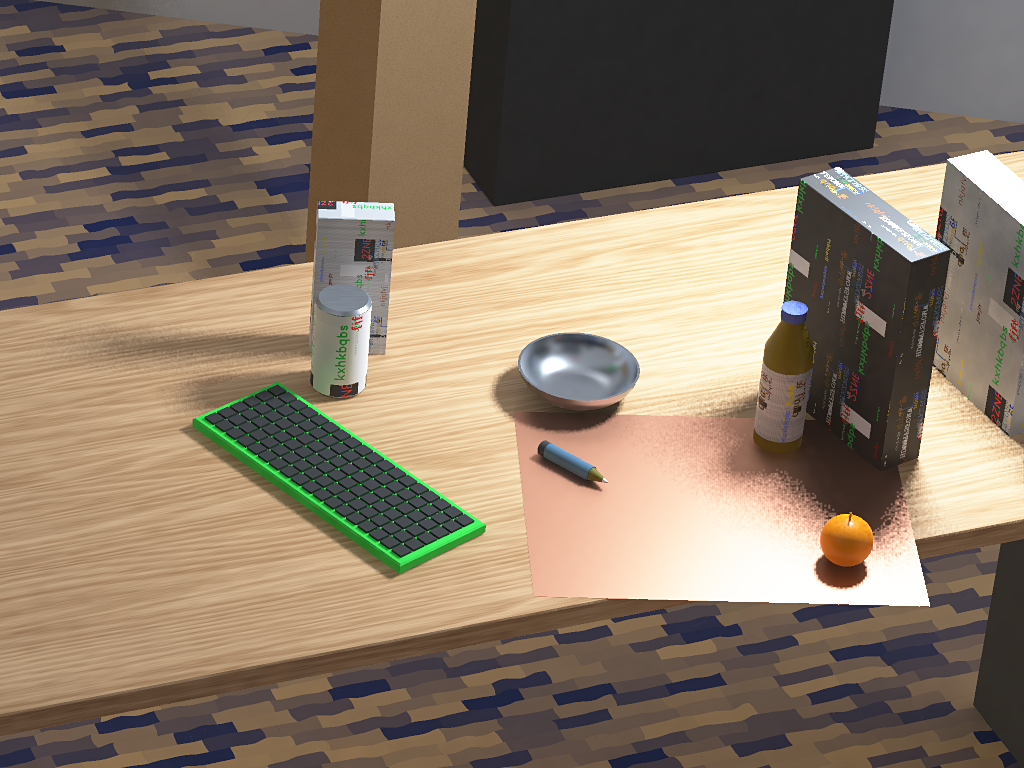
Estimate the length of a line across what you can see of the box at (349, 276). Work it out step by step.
Physical span: about 9.1 cm
Endpoints: (313, 275), (390, 279)
Span in the image = sqrt((390 - 313)^2 + (279 - 275)^2) = 77 px
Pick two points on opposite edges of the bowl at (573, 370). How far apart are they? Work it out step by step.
Physical span: about 14.2 cm
Endpoints: (518, 366), (638, 376)
Span in the image = sqrt((638 - 518)^2 + (376 - 366)^2) = 120 px
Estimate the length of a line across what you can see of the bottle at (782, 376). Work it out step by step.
Physical span: about 5.5 cm
Endpoints: (761, 373), (809, 380)
Span in the image = sqrt((809 - 761)^2 + (380 - 373)^2) = 49 px
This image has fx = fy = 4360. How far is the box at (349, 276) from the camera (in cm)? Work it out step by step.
Depth = focal length * physical span / span in the image = 4360 * 9.1 / 77 = 515.3 cm
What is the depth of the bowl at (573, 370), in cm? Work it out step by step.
Depth = focal length * physical span / span in the image = 4360 * 14.2 / 120 = 515.9 cm
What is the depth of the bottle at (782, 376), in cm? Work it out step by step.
Depth = focal length * physical span / span in the image = 4360 * 5.5 / 49 = 489.4 cm
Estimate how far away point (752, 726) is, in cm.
618.3
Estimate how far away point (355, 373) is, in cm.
508.3
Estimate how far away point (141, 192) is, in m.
7.250
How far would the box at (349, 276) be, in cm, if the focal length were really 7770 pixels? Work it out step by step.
Depth = focal length * physical span / span in the image = 7770 * 9.1 / 77 = 918.3 cm
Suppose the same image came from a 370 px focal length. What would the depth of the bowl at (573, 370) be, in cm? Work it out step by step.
Depth = focal length * physical span / span in the image = 370 * 14.2 / 120 = 43.8 cm
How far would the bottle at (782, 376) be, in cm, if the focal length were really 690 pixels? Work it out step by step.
Depth = focal length * physical span / span in the image = 690 * 5.5 / 49 = 77.4 cm
